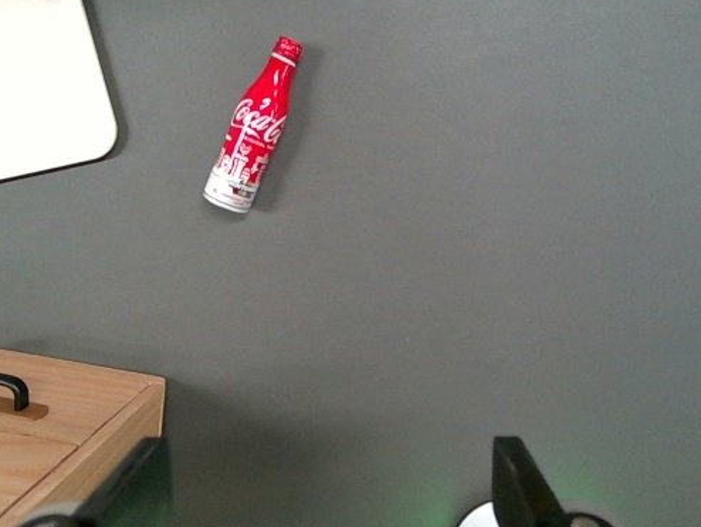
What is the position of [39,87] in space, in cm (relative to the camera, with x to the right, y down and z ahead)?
(-35.0, -19.8, 61.4)

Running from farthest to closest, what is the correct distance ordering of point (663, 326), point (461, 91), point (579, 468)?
point (579, 468), point (663, 326), point (461, 91)

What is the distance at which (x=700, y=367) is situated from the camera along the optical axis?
0.635 m

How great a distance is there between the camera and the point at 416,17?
57.7 cm

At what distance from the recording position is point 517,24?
573mm

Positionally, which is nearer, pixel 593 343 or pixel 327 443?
pixel 593 343

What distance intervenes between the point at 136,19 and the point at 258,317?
35.8cm

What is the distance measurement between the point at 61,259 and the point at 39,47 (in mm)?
239

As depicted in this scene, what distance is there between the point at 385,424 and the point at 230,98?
0.422 metres

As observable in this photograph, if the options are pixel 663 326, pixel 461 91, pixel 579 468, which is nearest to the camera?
pixel 461 91

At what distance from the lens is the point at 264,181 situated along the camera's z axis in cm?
62.0

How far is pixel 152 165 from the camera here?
2.049 ft

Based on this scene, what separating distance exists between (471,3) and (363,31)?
11.7cm

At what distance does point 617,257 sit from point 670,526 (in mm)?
357

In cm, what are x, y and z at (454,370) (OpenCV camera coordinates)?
(12.4, 12.7, 65.1)

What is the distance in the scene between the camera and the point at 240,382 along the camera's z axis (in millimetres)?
669

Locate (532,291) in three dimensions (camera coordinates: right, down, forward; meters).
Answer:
(0.211, 0.033, 0.628)

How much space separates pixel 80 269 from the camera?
0.653 meters

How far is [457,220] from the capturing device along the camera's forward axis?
2.023 feet

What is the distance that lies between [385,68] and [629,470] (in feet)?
1.848

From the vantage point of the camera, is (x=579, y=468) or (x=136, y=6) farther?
(x=579, y=468)

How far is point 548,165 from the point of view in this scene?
0.600 metres

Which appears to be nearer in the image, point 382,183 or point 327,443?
point 382,183
